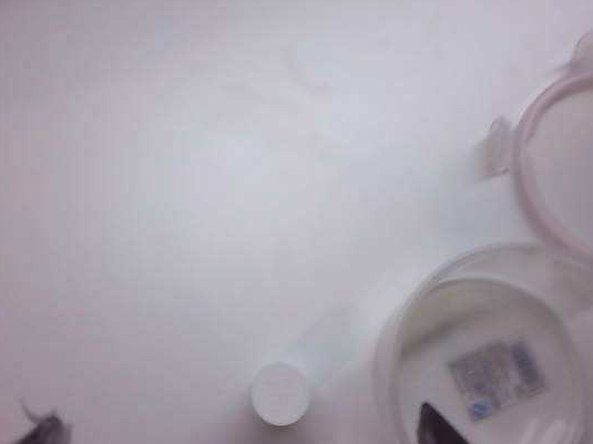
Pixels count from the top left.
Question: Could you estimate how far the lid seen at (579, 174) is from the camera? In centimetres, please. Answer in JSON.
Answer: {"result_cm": 36.4}

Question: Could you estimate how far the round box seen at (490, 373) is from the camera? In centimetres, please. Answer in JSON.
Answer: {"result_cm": 33.1}

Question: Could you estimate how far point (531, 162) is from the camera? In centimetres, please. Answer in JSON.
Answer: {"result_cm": 36.4}

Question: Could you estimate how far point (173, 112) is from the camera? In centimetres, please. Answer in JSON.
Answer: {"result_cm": 36.5}

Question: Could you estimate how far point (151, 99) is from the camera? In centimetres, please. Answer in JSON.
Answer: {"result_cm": 36.6}

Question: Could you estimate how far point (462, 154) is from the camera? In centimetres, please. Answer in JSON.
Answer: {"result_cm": 36.5}

